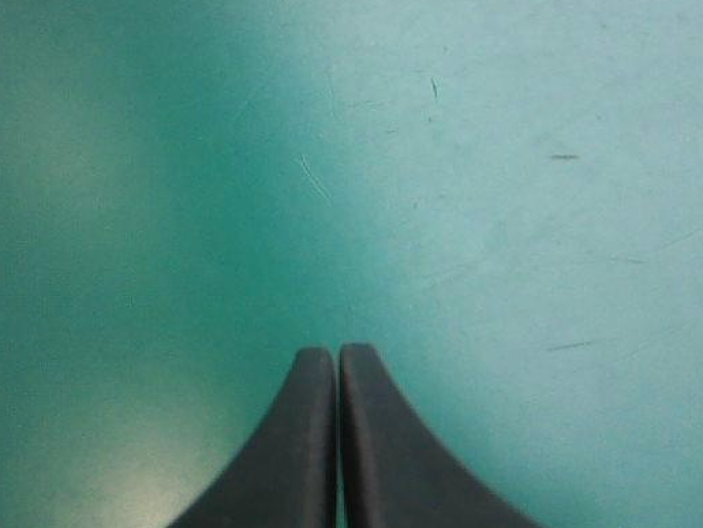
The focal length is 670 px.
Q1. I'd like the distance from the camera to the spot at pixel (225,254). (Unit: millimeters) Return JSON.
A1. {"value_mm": 229}

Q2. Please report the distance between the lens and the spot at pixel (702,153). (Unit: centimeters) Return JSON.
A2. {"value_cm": 22.1}

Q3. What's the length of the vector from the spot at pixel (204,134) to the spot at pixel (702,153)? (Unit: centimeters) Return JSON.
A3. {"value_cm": 16.7}

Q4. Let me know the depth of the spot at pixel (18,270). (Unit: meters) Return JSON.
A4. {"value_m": 0.234}

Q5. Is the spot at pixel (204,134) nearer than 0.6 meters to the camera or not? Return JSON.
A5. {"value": true}

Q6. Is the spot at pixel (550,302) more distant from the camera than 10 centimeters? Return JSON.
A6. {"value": true}

